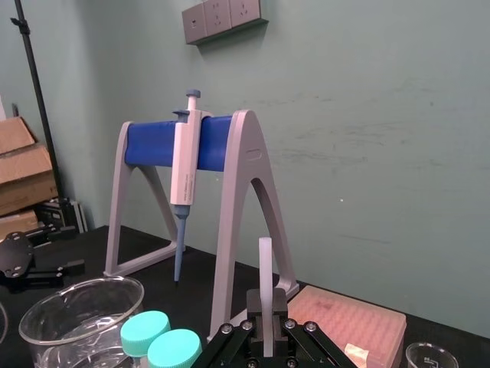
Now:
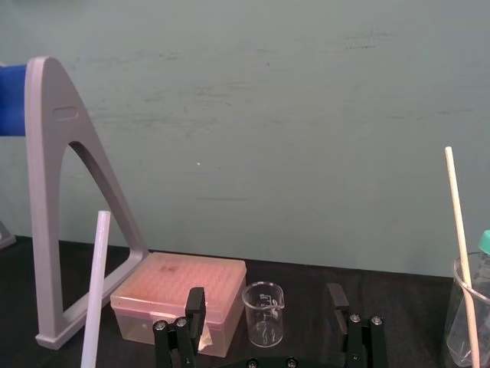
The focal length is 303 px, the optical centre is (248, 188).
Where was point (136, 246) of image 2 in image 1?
[286, 275]
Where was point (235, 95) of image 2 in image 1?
[390, 135]
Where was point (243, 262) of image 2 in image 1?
[403, 316]
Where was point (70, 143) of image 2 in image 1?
[252, 179]
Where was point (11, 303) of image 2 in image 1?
[185, 302]
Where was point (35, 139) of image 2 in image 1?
[231, 176]
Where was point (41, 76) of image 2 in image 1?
[242, 125]
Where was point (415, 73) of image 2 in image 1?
out of view
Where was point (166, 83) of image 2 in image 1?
[319, 122]
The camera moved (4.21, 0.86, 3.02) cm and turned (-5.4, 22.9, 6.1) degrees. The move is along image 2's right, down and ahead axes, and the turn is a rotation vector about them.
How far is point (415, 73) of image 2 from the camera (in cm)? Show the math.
In image 1: out of view, so can't triangulate
Estimated depth: about 53.4 cm
